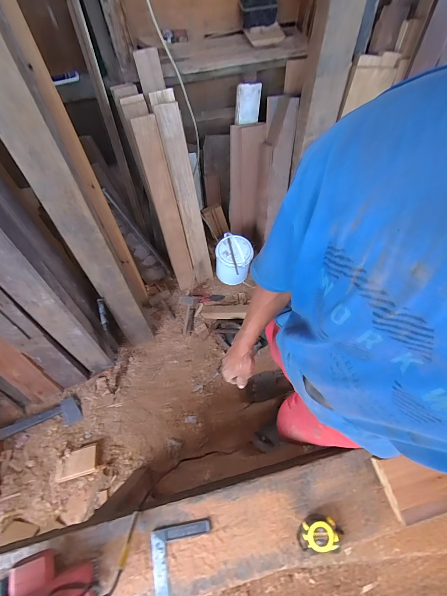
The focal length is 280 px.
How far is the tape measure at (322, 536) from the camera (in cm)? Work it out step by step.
Endpoints: (296, 534), (343, 534)
Physical size ≈ 10.1 cm
Size in pixels = 343 - 296 = 47 px
Distance = focal length · physical size / size in pixels = 280 · 10.1 / 47 = 60.2 cm
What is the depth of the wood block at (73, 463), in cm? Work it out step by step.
Endpoints: (54, 480), (97, 443)
Physical size ≈ 23.4 cm
Size in pixels = √((97 - 54)² + (480 - 443)²) = 57 px
Distance = focal length · physical size / size in pixels = 280 · 23.4 / 57 = 114.9 cm
